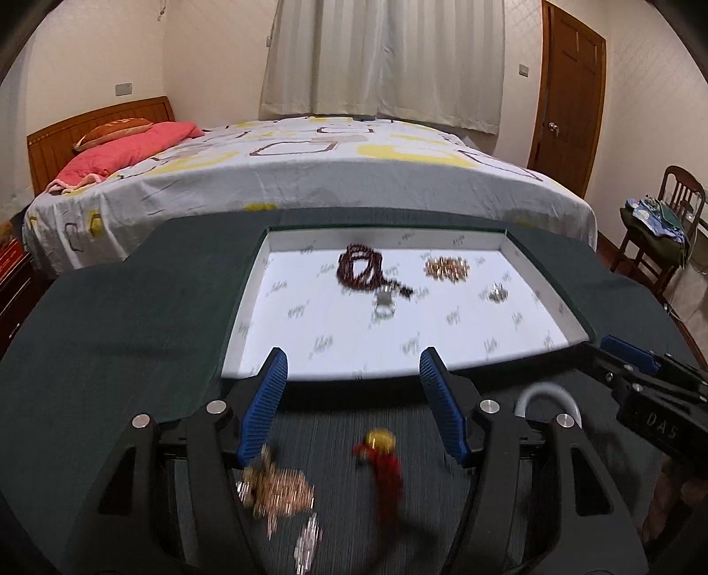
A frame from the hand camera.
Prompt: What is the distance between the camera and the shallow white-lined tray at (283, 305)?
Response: It's 25.3 centimetres away.

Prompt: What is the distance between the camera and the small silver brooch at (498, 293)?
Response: It's 27.6 centimetres away.

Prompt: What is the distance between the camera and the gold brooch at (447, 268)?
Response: It's 30.0 centimetres away.

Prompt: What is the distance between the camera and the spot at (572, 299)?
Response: It's 27.8 centimetres away.

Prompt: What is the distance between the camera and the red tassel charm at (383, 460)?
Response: It's 13.8 centimetres away.

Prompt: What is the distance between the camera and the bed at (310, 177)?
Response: It's 48.5 centimetres away.

